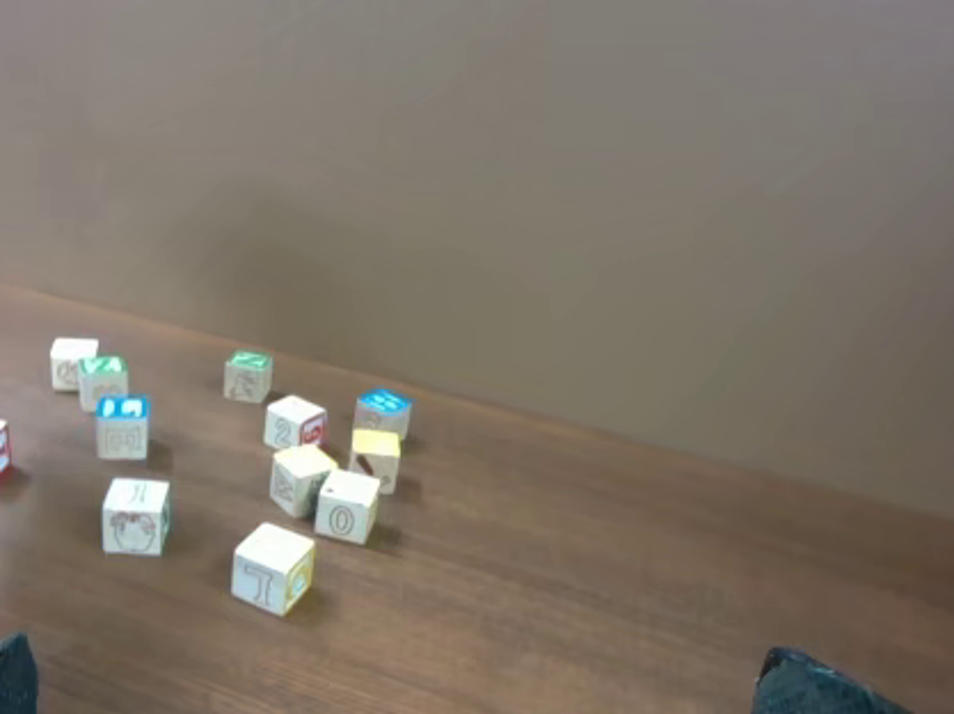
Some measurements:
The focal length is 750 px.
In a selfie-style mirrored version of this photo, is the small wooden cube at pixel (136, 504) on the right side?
Yes
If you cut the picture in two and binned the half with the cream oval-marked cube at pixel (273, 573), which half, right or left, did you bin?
Left
